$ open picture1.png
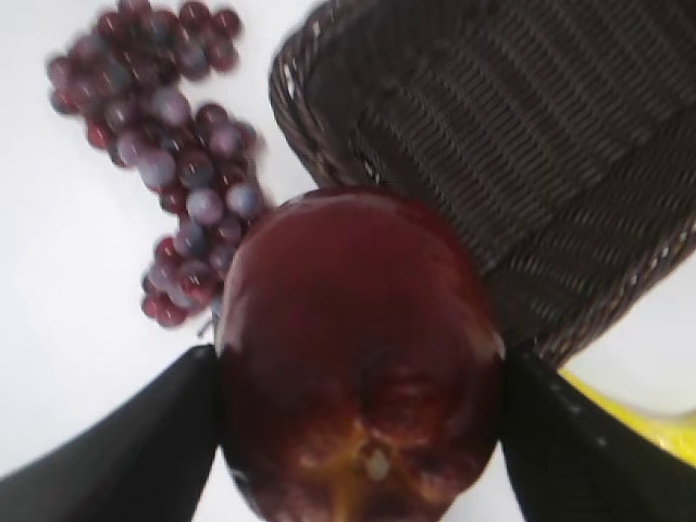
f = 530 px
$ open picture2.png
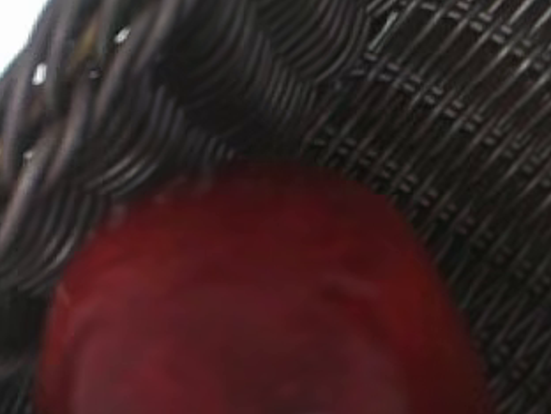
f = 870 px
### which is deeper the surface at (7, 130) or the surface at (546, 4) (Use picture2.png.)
The surface at (546, 4).

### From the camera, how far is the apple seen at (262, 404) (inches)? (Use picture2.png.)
3.7 inches.

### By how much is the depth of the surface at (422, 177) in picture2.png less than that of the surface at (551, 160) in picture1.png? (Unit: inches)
5.6 inches.

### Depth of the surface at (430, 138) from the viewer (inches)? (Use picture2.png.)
8.3 inches.

